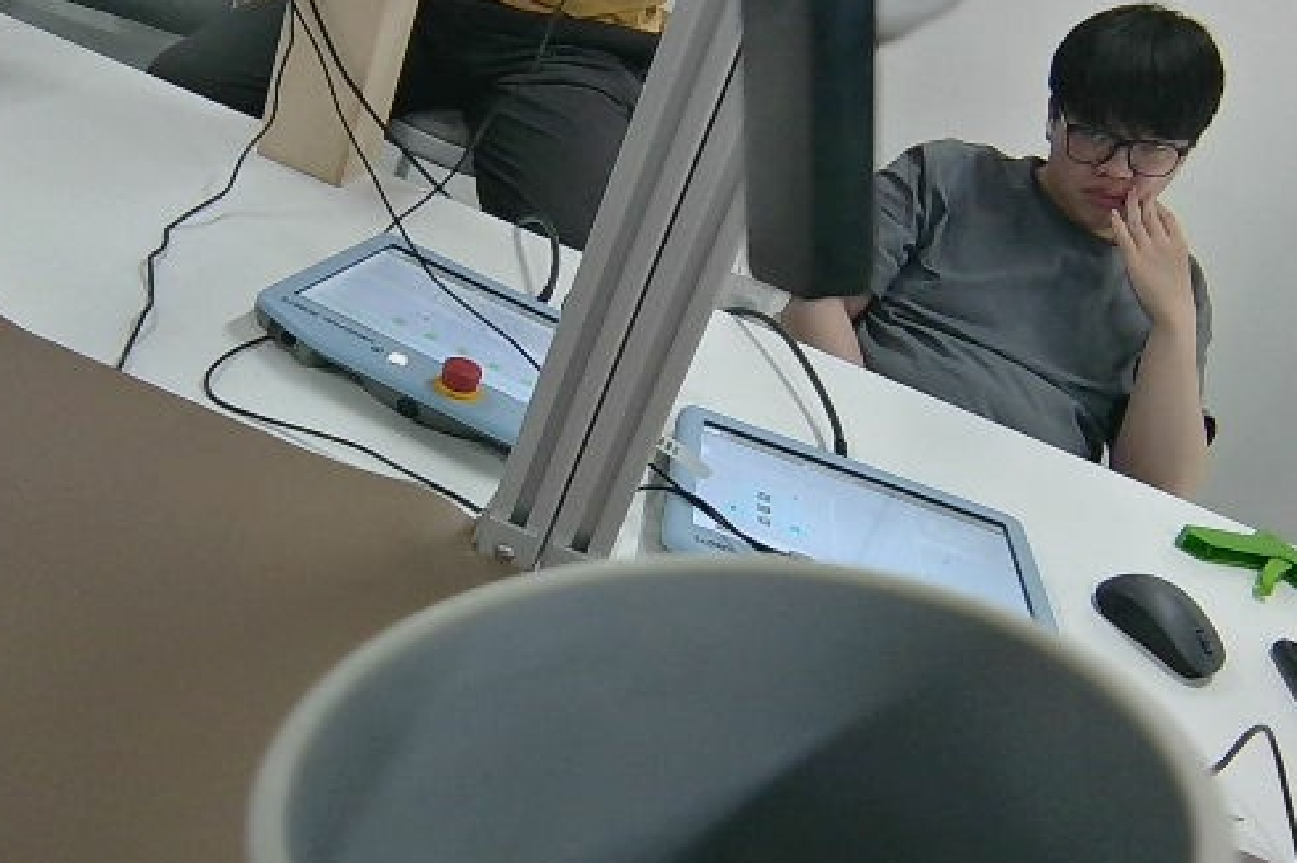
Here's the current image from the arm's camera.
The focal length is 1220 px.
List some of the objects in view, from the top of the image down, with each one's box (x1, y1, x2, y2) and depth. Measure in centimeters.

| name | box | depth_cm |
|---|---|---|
| gray office chair | [386, 109, 474, 177] | 159.8 |
| black glasses | [1064, 116, 1191, 177] | 148.4 |
| black computer mouse | [1093, 574, 1226, 680] | 97.1 |

